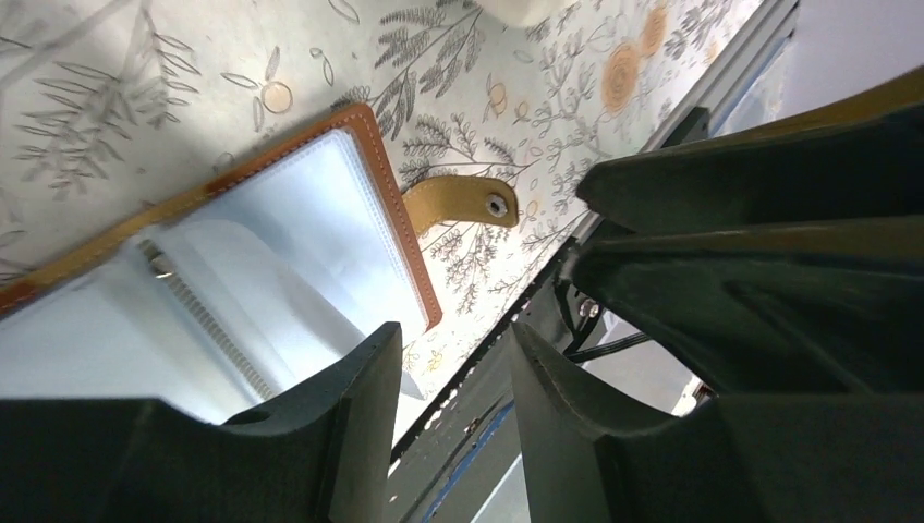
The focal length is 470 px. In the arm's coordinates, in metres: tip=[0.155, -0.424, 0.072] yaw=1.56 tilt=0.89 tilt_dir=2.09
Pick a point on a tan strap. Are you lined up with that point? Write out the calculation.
Tan strap: at (450, 198)
Spot straight below the gripper: (369, 277)
Gap right in the image ≈ 0.044 m
Gap up in the image ≈ 0.020 m
Image right, in the arm's axes = (cos(yaw), sin(yaw)) = (cos(1.56), sin(1.56)) = (0.011, 1.000)
Image up, in the arm's axes = (-sin(yaw), cos(yaw)) = (-1.000, 0.011)
Move = gap right × image right + gap up × image up = 0.044 × (0.011, 1.000) + 0.020 × (-1.000, 0.011) = (-0.020, 0.044) m
New position = tip + move = (0.155, -0.424) + (-0.020, 0.044) = (0.135, -0.380) m
Length of the move = √((-0.020)² + 0.044²) = 0.048 m
Lined up (within 0.02 m)? 0.048 ≥ 0.02, so no
